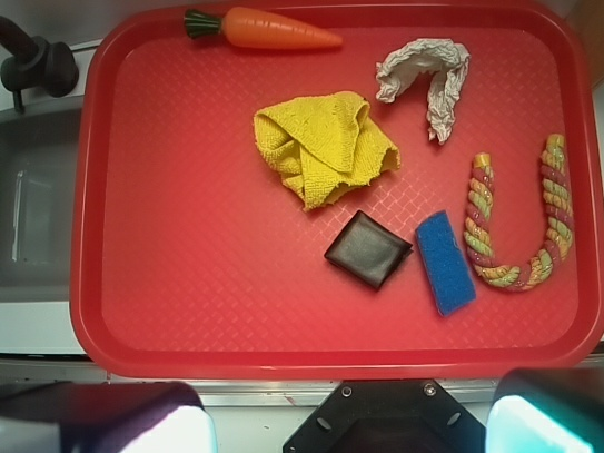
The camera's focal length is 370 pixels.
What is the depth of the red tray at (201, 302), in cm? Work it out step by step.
Physical size ≈ 42.1 cm
Edges: (76, 189), (601, 189)
Size in the image = 601 - 76 = 525 px
Distance from the camera = focal length * physical size / size in the image = 370 * 42.1 / 525 = 29.7 cm
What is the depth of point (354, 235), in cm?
26.9
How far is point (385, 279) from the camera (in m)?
0.27
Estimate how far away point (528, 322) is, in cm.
28.1
